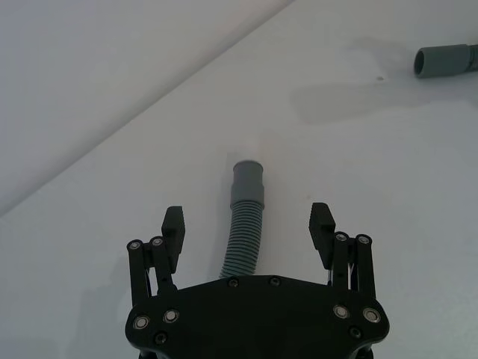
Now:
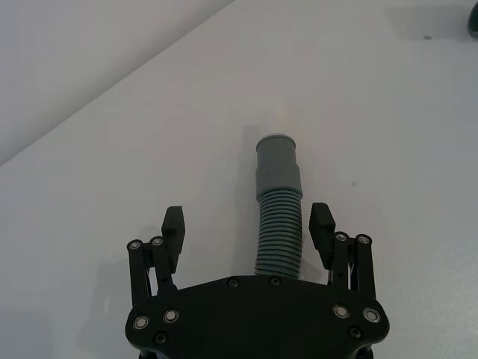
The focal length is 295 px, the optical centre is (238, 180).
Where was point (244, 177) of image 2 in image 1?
[220, 194]
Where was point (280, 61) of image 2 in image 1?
[254, 102]
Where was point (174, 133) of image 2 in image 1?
[168, 160]
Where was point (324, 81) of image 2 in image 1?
[288, 118]
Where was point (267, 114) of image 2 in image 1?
[241, 144]
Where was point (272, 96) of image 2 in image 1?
[246, 130]
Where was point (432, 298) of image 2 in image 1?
hidden
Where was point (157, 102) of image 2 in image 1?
[157, 135]
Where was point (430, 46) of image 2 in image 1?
[381, 86]
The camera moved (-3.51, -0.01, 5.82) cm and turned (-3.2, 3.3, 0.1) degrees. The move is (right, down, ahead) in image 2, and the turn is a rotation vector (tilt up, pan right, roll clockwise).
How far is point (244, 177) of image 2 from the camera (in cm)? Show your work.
In image 1: (220, 194)
Lens distortion: small
With the camera's turn undone = (220, 194) rotated by (3.2, -3.3, -0.1) degrees = (203, 178)
Disparity in x = 203 - 244 = -41 px
Pixels from centre = 203 - 238 = -35 px
Depth = (focal length * move right - pixels from centre * move ahead) / disparity = (295 * (-3.51) - (-35) * 5.82) / (-41) = (-1035.45 - (-203.7)) / (-41) = -831.75 / (-41) = 20.3 cm
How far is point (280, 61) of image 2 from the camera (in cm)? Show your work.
In image 1: (254, 102)
Lens distortion: small
With the camera's turn undone = (254, 102) rotated by (3.2, -3.3, -0.1) degrees = (237, 84)
Disparity in x = 237 - 280 = -43 px
Pixels from centre = 237 - 238 = -1 px
Depth = (focal length * move right - pixels from centre * move ahead) / disparity = (295 * (-3.51) - (-1) * 5.82) / (-43) = (-1035.45 - (-5.82)) / (-43) = -1029.63 / (-43) = 23.9 cm
